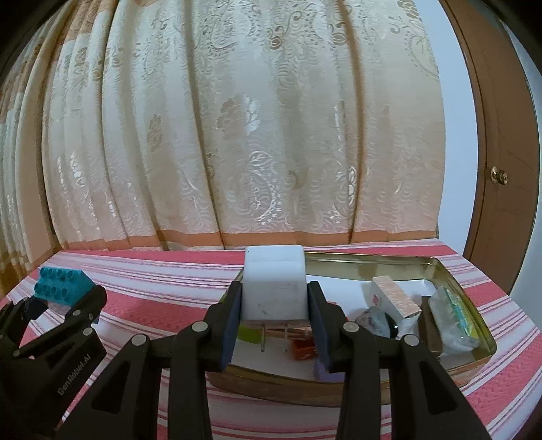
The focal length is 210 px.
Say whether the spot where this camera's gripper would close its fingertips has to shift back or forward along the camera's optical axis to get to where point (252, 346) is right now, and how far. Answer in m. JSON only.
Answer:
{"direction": "forward", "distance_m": 0.068}

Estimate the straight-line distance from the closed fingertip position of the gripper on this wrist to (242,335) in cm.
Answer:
10.9

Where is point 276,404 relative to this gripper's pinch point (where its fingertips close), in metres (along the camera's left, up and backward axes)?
(-0.001, -0.114, -0.007)

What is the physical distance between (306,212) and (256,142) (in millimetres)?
169

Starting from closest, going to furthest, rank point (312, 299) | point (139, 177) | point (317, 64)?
point (312, 299) < point (317, 64) < point (139, 177)

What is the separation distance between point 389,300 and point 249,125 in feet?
1.12

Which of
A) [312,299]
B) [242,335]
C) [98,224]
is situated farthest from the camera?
[98,224]

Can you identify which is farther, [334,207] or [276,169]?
[334,207]

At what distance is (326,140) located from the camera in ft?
1.12

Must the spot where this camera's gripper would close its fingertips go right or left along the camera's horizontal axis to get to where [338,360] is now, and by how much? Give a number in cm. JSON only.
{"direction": "right", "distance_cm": 2.2}

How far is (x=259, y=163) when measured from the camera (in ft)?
1.19

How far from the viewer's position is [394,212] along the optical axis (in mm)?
402

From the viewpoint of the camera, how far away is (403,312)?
167 mm

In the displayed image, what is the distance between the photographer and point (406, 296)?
0.616 feet

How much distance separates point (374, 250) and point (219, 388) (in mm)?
377

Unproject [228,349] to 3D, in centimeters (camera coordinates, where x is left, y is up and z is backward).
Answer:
(1.8, -4.7, -7.3)

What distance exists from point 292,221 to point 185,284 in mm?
235

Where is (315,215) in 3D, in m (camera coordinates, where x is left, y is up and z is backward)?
(-0.084, 0.037, -0.412)

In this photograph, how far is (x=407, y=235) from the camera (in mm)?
425

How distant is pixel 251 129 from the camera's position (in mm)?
335

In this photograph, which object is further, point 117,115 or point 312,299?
point 117,115

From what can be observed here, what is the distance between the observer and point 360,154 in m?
0.35

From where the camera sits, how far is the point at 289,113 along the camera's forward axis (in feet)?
1.12

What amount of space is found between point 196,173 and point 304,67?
29.1 cm

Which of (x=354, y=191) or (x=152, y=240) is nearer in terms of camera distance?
(x=354, y=191)

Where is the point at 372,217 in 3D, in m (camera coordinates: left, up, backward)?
(-0.205, 0.033, -0.398)

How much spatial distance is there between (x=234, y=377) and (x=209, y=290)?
184 millimetres
